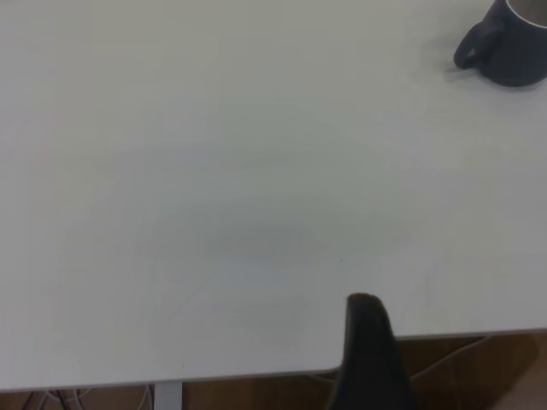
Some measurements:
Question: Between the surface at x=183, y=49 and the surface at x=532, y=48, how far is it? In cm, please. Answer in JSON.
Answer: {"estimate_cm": 35.9}

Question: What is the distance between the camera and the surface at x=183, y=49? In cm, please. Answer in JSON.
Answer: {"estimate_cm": 58.9}

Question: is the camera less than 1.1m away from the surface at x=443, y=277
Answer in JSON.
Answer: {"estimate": true}

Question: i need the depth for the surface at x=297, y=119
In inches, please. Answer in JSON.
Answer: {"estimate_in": 21.8}

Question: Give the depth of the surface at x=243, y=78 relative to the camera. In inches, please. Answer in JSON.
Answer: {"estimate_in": 22.6}

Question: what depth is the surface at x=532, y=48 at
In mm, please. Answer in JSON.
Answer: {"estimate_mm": 500}

